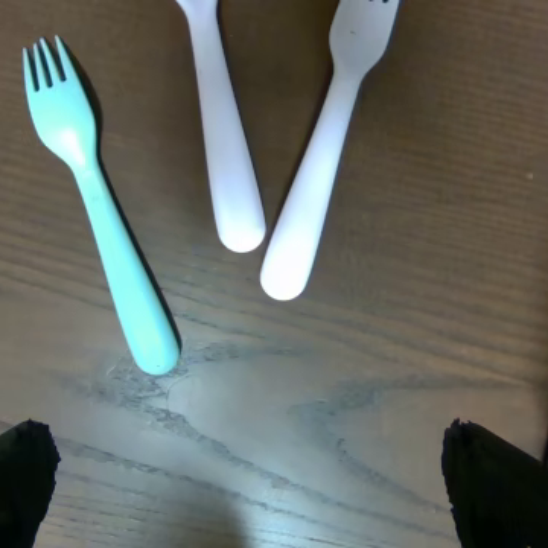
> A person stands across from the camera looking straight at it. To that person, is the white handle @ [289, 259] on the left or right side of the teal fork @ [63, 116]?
left
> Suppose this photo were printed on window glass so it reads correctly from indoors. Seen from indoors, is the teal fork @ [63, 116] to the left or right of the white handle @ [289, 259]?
left
